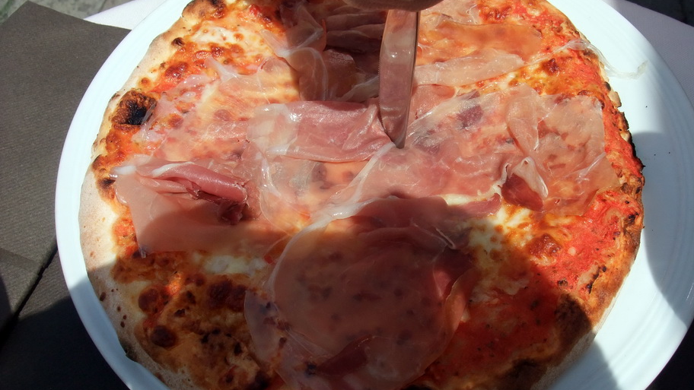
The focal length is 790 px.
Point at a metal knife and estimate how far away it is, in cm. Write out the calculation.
Location: (397, 71)
Edge pixels: (396, 145), (400, 10)
Size in pixels = sqrt((400 - 396)^2 + (145 - 10)^2) = 135 px
Real size ≈ 7.8 cm
Distance = focal length * real size / size in pixels = 790 * 7.8 / 135 = 45.6 cm
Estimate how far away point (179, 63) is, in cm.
51.5
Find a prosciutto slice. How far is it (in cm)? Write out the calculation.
Location: (364, 305)
Edge pixels: (286, 382), (457, 210)
Size in pixels = sqrt((457 - 286)^2 + (382 - 210)^2) = 243 px
Real size ≈ 13.1 cm
Distance = focal length * real size / size in pixels = 790 * 13.1 / 243 = 42.6 cm
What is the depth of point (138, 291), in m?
0.433
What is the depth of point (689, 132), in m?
0.473
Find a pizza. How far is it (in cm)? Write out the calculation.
Location: (356, 218)
Edge pixels: (84, 226), (641, 198)
Size in pixels = sqrt((641 - 84)^2 + (226 - 198)^2) = 558 px
Real size ≈ 32.0 cm
Distance = focal length * real size / size in pixels = 790 * 32.0 / 558 = 45.3 cm
